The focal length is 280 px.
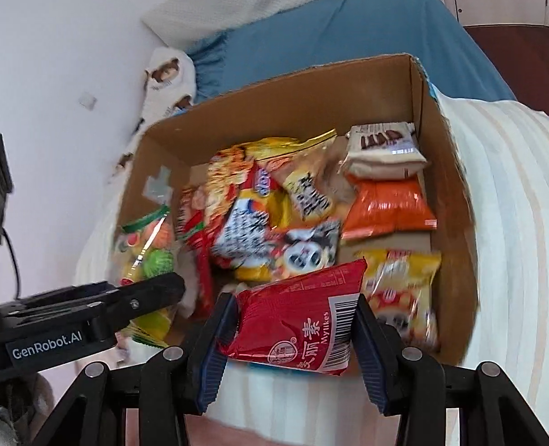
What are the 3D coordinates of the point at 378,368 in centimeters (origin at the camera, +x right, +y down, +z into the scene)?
(3.1, 4.5, 7.3)

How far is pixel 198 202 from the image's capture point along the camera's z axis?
34.4 cm

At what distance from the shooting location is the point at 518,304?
0.546 feet

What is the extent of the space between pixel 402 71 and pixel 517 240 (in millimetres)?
186

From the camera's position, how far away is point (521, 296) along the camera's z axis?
166mm

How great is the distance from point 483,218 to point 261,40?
1.227m

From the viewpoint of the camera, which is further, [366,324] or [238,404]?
[238,404]

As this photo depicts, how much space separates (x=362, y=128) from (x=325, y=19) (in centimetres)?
101.5

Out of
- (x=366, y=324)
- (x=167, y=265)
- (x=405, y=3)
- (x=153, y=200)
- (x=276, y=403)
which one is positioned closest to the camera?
(x=366, y=324)

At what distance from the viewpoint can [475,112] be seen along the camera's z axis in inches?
10.09

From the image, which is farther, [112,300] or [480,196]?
[480,196]

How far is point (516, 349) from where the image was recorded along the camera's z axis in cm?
15.6

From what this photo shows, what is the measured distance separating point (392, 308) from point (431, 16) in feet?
3.310

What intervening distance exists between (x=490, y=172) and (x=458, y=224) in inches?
4.61

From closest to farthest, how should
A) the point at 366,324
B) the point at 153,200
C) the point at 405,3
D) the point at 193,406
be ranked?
the point at 193,406 < the point at 366,324 < the point at 153,200 < the point at 405,3

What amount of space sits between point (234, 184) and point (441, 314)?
0.237 metres

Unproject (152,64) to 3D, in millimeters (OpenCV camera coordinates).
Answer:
(-643, -813, 1169)

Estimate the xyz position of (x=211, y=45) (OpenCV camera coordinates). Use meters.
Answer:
(-0.355, -0.955, 1.254)

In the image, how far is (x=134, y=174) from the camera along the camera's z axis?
0.306m

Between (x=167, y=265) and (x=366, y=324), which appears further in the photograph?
(x=167, y=265)

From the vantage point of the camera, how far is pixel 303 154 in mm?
251

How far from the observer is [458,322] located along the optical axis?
0.139 metres

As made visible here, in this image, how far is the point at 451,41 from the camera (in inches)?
23.12
